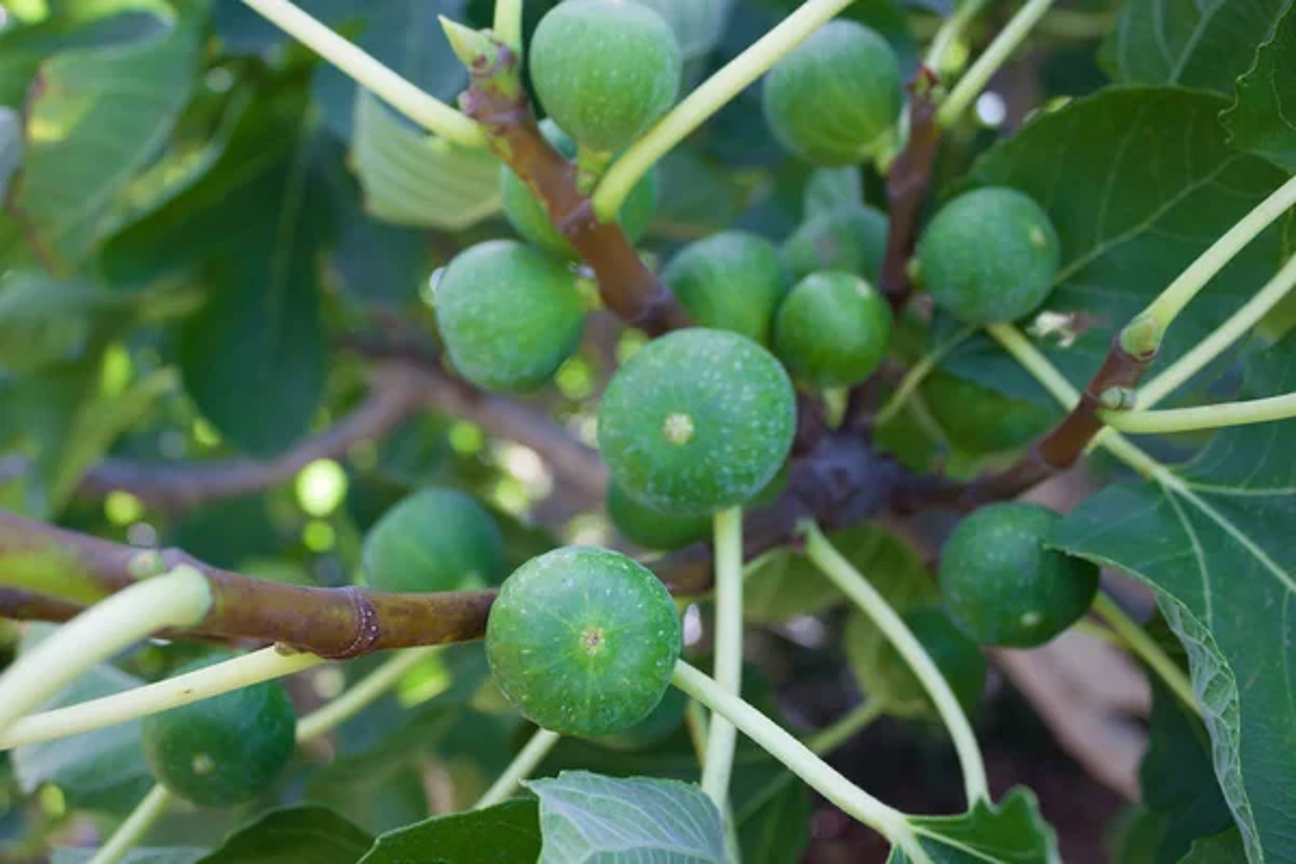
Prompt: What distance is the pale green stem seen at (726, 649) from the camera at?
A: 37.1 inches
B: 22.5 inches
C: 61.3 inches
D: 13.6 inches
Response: D

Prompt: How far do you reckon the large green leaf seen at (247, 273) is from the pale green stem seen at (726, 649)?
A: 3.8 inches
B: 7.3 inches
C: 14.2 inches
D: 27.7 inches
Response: C

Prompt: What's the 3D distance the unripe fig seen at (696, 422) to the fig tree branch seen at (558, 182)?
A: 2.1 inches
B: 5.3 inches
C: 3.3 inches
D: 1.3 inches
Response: A

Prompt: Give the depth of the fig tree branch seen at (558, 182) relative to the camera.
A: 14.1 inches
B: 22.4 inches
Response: A

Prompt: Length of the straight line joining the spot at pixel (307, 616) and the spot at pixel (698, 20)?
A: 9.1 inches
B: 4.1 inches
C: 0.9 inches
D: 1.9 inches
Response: A

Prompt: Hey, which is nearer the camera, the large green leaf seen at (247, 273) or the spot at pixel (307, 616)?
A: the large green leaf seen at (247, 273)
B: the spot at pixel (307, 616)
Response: B

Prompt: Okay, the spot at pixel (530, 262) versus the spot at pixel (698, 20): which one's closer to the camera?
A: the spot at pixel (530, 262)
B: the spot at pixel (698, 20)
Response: A

